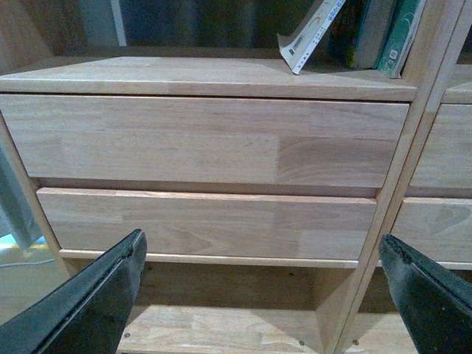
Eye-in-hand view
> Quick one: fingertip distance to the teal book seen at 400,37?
0.418m
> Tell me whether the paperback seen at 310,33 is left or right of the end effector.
right
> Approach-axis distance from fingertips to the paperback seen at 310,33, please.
0.384m
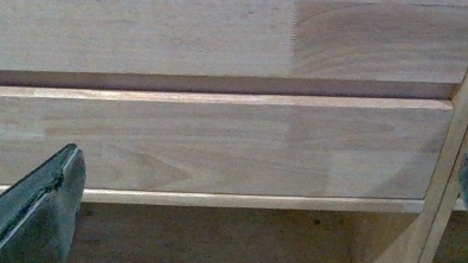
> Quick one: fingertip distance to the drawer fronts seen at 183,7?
0.323m
